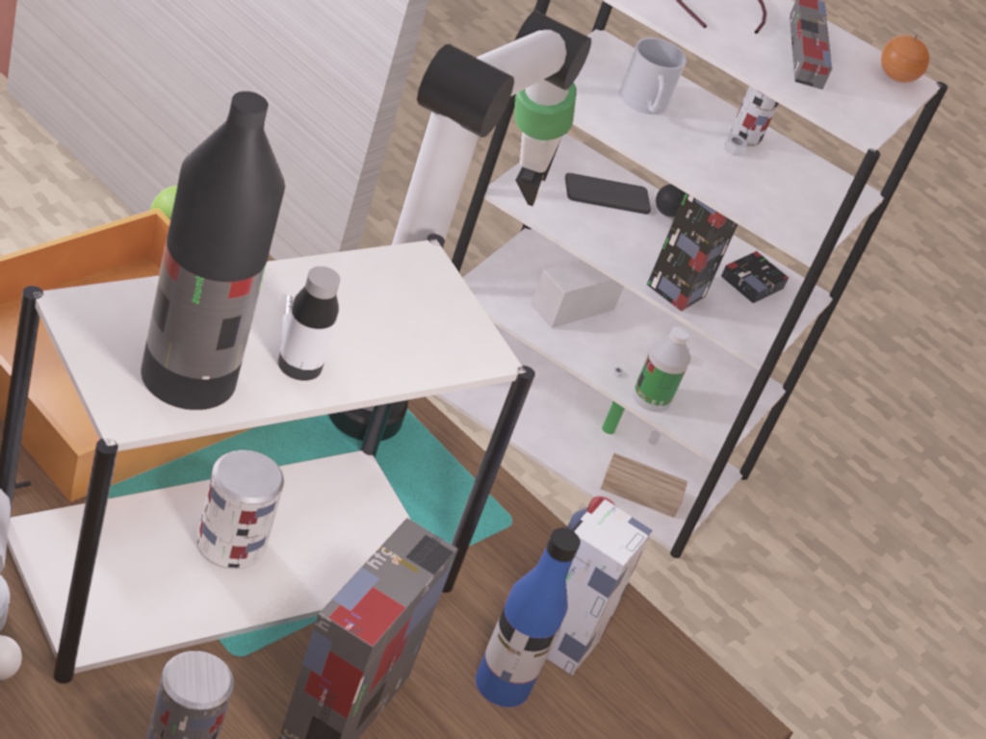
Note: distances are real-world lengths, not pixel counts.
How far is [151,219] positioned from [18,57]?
4.991 ft

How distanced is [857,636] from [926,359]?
0.831 metres

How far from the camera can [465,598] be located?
6.883 feet

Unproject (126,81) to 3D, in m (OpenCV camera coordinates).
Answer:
(-0.659, -0.518, 3.478)

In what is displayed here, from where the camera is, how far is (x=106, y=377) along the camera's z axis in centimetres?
173.3

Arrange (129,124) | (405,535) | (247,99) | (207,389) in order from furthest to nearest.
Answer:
(129,124) → (405,535) → (207,389) → (247,99)

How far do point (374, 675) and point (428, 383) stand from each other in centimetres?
28.0

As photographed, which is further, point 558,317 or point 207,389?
point 558,317

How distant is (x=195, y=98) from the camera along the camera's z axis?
3354 mm

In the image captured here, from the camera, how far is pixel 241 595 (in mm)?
2006

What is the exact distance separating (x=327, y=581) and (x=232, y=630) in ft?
0.420

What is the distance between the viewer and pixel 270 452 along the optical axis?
85.77 inches

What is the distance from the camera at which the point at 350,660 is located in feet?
5.819

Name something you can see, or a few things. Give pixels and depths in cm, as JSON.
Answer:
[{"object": "box", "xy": [369, 637], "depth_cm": 175.5}]

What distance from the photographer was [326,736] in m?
1.848

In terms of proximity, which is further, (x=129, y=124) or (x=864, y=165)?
(x=129, y=124)

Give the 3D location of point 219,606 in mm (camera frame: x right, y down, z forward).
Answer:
(-281, 244, 1987)

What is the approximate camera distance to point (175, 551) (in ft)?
6.644
